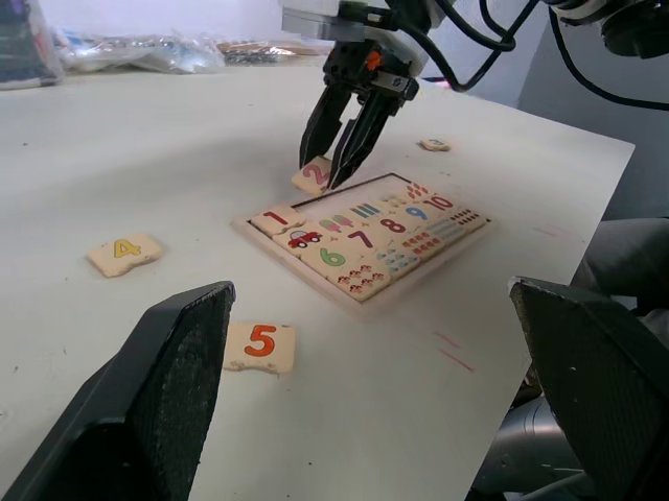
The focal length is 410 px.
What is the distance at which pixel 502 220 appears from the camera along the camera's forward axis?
377 millimetres

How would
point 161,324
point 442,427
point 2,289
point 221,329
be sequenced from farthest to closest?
1. point 2,289
2. point 442,427
3. point 221,329
4. point 161,324

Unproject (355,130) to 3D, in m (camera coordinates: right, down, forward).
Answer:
(0.014, -0.085, 0.298)

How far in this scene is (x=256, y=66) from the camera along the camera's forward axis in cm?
75.6

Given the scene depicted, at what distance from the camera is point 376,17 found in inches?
10.14

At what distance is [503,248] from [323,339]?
18.9cm

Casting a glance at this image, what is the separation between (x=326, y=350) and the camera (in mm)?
216

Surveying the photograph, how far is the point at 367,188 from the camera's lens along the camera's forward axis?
15.29 inches

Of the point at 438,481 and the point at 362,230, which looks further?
the point at 362,230

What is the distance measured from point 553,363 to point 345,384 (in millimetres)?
130

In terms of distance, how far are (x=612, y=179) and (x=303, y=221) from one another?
449 millimetres

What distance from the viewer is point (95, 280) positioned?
0.760ft

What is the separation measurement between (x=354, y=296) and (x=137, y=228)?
0.156 meters

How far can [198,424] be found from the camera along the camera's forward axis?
77 millimetres

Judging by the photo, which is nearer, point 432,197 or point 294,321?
point 294,321

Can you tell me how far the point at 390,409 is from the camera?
19.1 centimetres

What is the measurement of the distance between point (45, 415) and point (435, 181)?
1.236ft

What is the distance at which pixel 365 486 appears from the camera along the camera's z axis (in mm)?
160

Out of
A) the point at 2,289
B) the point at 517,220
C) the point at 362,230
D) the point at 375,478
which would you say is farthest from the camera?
the point at 517,220

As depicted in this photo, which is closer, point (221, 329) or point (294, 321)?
point (221, 329)

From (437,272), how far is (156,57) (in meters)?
0.560

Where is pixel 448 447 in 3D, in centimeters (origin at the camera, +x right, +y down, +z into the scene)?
(4.9, 8.7, 17.9)

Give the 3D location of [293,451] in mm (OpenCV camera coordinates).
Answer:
(-17, 83, 167)
